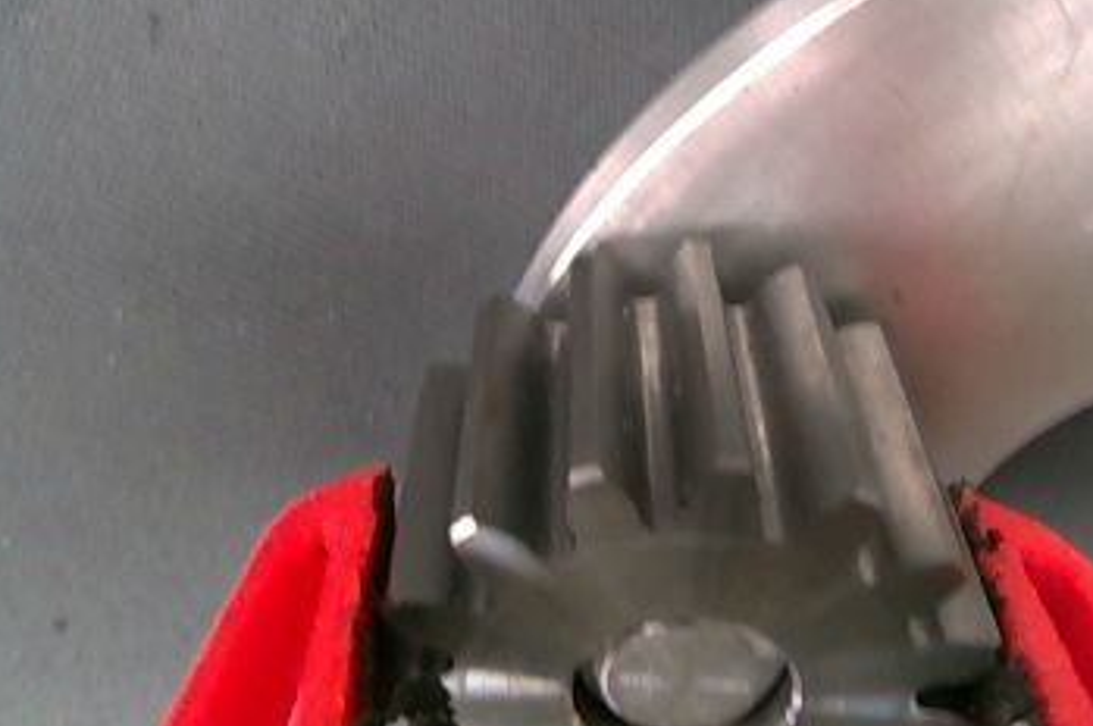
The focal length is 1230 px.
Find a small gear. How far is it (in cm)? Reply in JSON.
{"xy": [687, 583], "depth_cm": 7.8}
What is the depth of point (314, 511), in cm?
9.1
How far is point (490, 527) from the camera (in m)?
0.08
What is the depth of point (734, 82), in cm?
9.2
